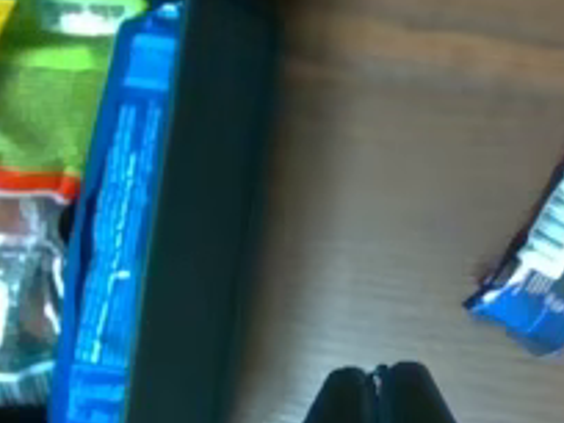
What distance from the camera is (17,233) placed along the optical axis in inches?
12.75

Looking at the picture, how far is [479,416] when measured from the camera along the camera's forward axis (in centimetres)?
31.8

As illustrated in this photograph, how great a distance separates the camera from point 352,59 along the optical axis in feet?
1.066

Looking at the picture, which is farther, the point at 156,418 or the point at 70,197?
the point at 70,197

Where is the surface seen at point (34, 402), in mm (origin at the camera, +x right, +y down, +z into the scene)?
(-87, 67, 339)

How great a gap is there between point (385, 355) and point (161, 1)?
147mm

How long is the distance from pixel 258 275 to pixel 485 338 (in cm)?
8.6

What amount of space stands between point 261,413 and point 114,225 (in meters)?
0.094

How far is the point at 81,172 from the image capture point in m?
0.319

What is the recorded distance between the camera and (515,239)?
0.980 feet

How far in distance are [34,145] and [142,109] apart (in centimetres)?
5.3

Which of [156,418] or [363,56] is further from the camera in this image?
[363,56]

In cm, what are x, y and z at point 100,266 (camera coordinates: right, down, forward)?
(-5.8, 1.7, 30.2)

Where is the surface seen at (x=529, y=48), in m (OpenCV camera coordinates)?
(0.088, -0.058, 0.306)

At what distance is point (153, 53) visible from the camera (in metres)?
0.293

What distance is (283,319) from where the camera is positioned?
337 mm

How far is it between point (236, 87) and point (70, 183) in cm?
6.7

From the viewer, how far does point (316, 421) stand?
8.3cm

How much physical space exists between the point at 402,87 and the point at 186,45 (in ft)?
0.301

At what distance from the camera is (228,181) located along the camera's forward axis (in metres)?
0.316

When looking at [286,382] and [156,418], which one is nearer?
[156,418]
